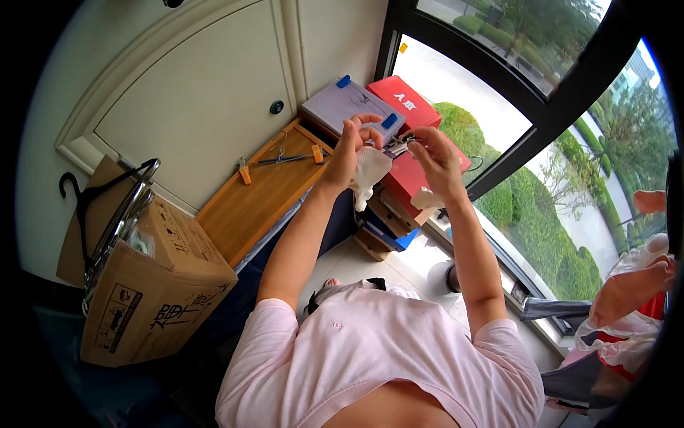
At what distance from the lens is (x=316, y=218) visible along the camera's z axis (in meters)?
0.326

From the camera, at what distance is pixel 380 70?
2.806 feet

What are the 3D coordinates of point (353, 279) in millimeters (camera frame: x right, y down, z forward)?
(25, 455, 1296)

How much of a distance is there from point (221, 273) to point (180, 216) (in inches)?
7.37

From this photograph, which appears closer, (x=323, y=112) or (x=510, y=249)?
(x=323, y=112)

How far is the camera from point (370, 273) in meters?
1.290

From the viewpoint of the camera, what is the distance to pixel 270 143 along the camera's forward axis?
649 mm

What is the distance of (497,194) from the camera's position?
395.9cm

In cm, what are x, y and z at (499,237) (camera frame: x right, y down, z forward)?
(99.3, 21.7, 120.0)

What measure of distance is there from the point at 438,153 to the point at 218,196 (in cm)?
62.0

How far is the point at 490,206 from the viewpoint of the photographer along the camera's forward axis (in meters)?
3.951

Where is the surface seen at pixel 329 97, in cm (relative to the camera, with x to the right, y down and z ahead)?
(-6.7, -36.1, 67.2)

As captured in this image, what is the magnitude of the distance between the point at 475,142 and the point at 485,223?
298.5 centimetres

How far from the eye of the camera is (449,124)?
3.386 metres

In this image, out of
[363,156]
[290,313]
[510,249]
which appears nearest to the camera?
[290,313]

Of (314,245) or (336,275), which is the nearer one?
(314,245)

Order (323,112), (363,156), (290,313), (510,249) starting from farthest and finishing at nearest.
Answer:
(510,249) → (323,112) → (363,156) → (290,313)

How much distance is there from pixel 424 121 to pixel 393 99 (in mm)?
150

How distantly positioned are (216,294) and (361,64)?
37.62 inches

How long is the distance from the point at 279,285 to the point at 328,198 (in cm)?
15.5

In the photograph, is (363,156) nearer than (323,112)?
Yes

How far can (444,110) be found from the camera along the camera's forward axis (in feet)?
11.600

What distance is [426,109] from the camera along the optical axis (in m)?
0.751
